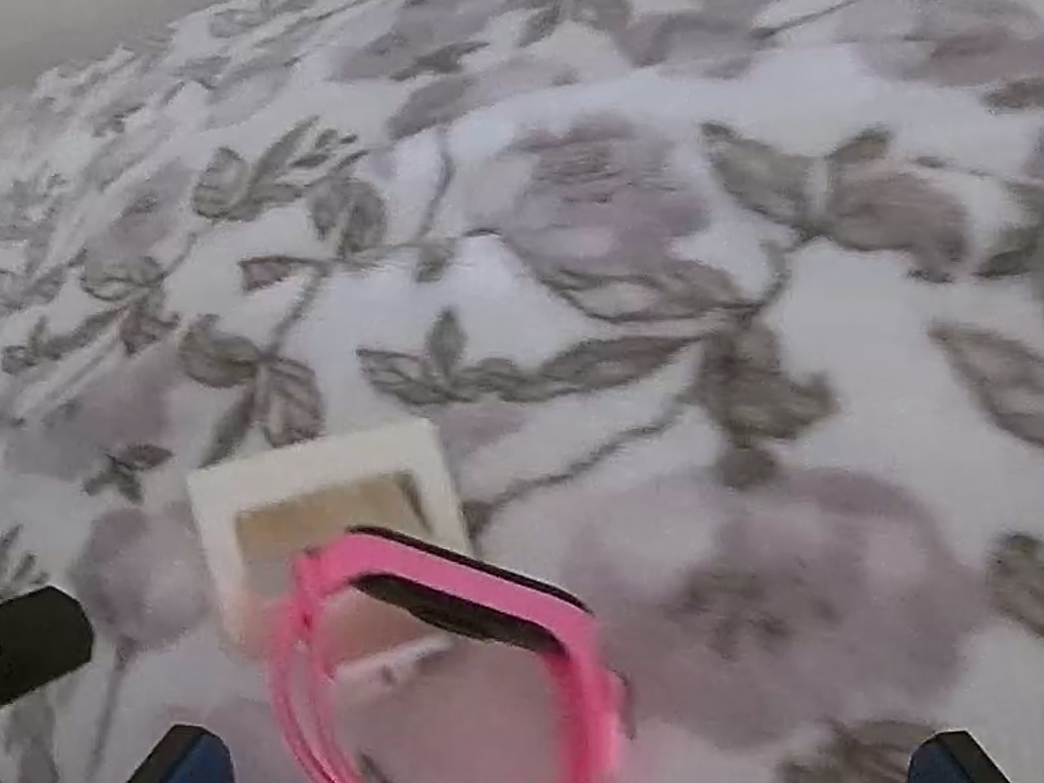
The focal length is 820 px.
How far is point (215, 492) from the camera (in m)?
0.134
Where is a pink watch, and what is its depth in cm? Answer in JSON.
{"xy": [463, 598], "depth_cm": 12.8}
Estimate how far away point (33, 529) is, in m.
0.219
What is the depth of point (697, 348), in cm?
17.4
